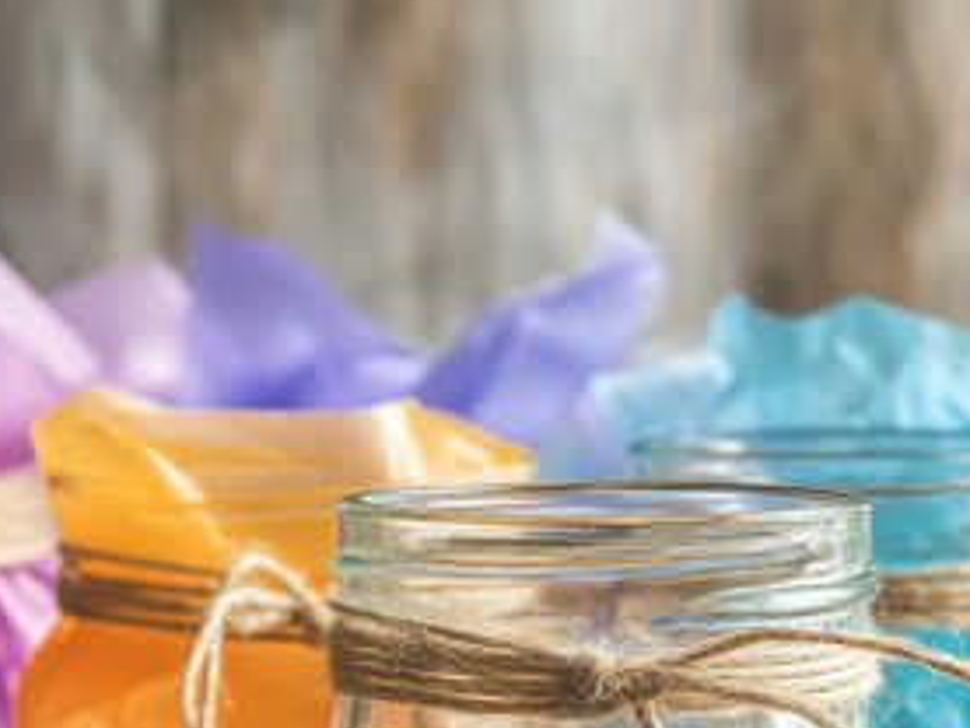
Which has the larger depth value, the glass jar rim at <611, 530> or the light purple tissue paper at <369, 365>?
The light purple tissue paper.
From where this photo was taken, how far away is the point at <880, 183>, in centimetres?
Around 90.3 cm.
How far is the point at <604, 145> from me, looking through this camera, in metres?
Around 0.901 m.
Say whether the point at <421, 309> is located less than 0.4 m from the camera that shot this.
Nope.
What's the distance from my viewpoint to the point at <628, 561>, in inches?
Around 21.5 in.
